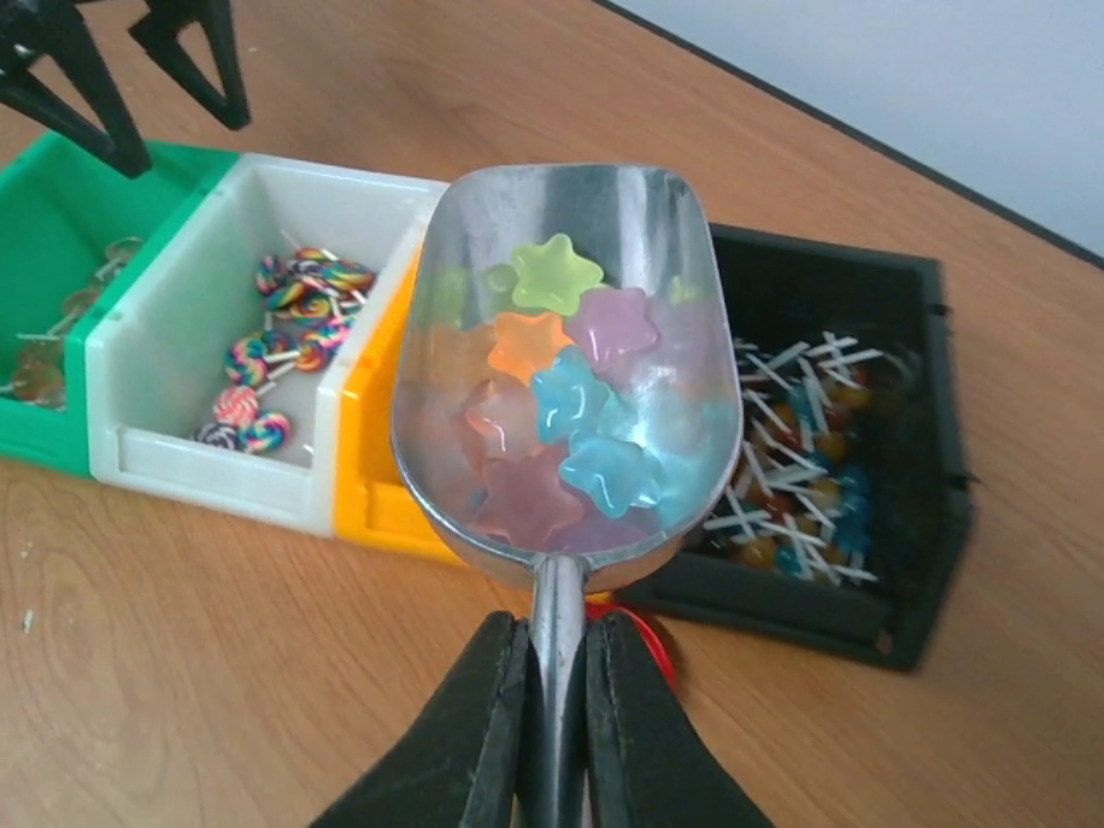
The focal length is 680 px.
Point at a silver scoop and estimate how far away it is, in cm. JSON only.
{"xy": [630, 216], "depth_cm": 14.7}
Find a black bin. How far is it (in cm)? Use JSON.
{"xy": [790, 288], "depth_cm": 33.8}
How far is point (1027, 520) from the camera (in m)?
0.32
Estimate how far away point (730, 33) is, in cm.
58.0
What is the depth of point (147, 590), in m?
0.31
